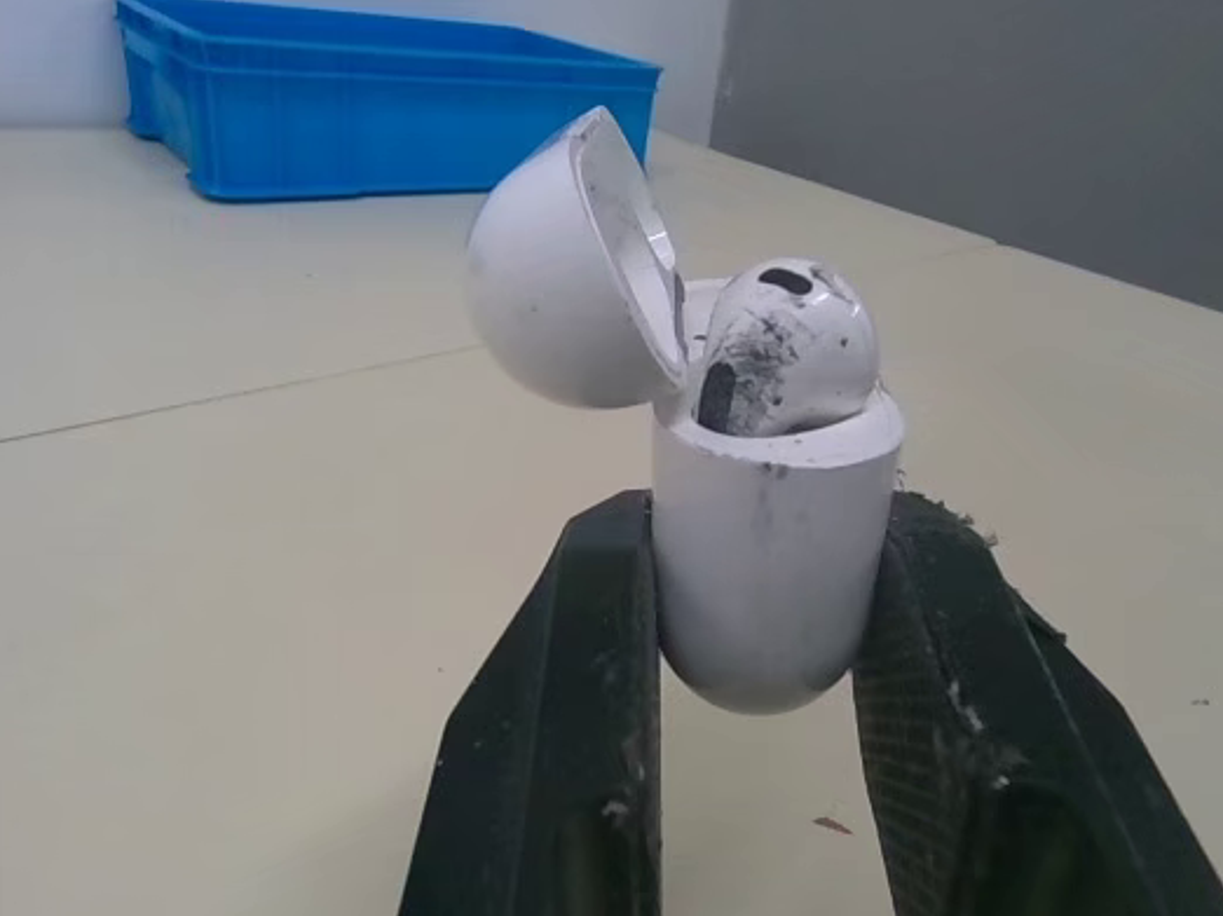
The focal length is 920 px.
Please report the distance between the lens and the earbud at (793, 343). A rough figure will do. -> around 3 in
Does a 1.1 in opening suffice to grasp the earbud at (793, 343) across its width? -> yes
